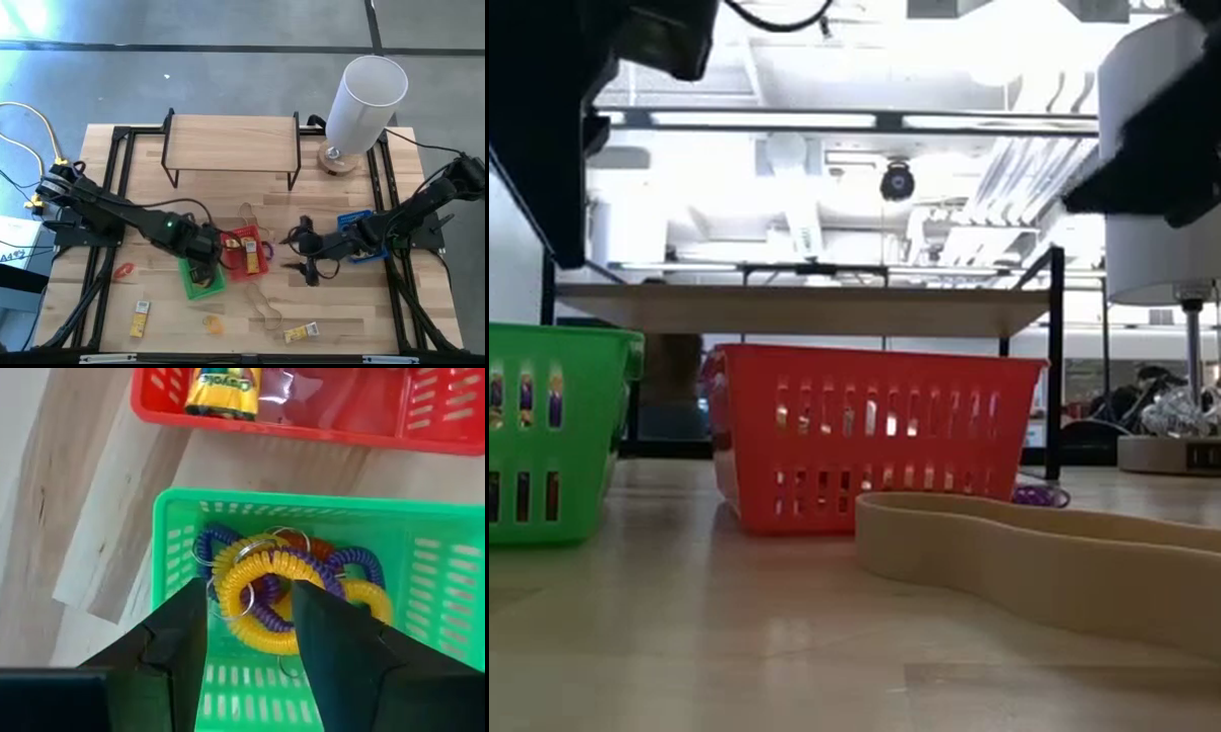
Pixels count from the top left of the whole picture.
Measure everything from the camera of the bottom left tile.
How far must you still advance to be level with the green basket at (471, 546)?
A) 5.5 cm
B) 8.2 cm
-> A
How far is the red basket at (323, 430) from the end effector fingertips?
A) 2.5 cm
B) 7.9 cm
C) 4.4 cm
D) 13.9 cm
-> B
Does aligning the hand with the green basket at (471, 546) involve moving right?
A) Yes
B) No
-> A
